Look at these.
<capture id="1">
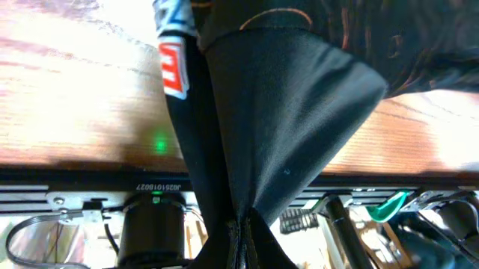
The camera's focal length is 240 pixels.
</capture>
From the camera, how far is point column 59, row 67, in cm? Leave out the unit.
17.1
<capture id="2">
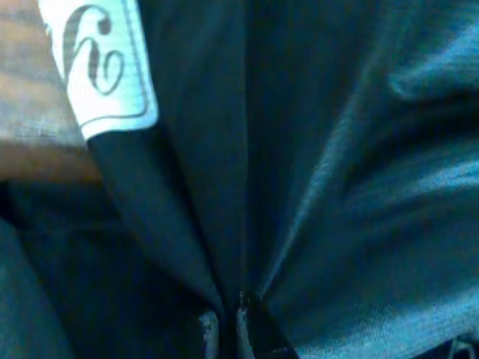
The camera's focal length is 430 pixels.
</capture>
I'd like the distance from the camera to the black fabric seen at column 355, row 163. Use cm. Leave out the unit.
12.7
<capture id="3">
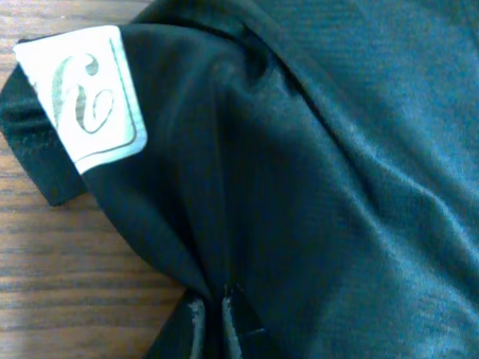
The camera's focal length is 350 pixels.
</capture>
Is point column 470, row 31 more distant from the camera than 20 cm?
No.
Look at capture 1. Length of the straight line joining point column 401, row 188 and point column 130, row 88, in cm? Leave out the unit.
40.6
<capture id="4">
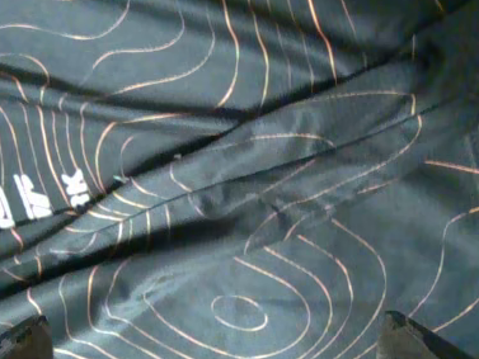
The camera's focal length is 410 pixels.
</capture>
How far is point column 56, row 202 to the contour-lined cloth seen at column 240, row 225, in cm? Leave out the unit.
10.4
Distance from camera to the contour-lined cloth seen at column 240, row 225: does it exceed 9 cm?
Yes.
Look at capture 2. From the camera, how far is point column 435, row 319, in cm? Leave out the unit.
13.5
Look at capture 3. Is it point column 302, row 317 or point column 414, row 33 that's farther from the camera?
point column 414, row 33
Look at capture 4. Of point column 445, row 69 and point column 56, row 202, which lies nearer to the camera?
point column 445, row 69
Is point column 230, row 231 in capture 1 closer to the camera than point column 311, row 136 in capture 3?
Yes.
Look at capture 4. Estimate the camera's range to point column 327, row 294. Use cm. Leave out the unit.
20.4
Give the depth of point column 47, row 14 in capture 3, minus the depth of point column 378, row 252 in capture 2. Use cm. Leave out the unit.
-2.9
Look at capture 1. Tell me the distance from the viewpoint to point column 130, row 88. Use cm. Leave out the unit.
19.3
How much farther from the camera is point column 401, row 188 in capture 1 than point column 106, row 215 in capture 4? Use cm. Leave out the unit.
16.5
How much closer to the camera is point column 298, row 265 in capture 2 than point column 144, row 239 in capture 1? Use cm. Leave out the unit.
11.7
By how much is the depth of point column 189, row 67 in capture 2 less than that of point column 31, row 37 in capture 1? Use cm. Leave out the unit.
4.2
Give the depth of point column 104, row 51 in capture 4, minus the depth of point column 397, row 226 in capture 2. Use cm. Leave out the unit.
6.4
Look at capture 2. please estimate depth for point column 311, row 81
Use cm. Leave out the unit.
12.0
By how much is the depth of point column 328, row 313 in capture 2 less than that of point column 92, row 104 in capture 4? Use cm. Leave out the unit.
7.6
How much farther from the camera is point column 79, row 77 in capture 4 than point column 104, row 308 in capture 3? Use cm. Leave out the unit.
10.8
